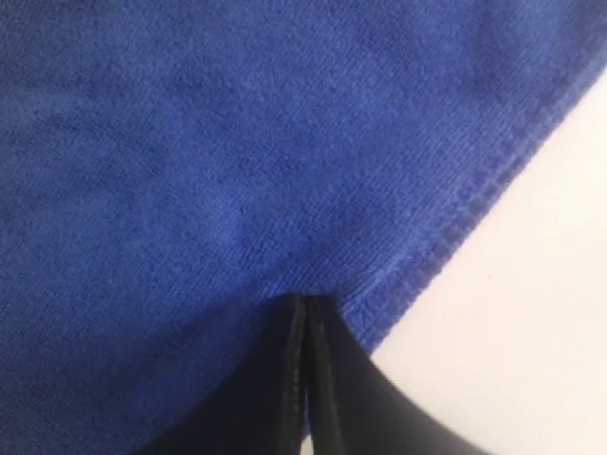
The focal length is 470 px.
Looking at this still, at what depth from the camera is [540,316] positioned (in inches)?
4.74

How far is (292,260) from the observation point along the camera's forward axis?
4.42 inches

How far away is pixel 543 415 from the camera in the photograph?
0.124m

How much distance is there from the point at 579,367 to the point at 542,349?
0.011m

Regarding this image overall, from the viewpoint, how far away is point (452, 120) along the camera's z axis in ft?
0.355

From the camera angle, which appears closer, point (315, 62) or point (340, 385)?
point (340, 385)

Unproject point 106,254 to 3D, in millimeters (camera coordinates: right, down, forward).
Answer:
(-48, 11, 114)

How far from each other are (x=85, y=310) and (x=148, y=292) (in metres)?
0.016

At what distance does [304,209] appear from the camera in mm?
111

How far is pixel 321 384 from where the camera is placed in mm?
79

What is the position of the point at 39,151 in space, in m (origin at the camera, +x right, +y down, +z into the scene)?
(-0.062, -0.014, 0.111)

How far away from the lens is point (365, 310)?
113 mm

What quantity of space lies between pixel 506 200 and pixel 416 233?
0.025 m

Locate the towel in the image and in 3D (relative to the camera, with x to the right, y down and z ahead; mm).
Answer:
(238, 142), at (-15, -16, 111)

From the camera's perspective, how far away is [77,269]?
115 millimetres

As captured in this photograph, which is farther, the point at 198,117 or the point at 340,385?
the point at 198,117

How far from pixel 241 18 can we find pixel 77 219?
6.2 centimetres
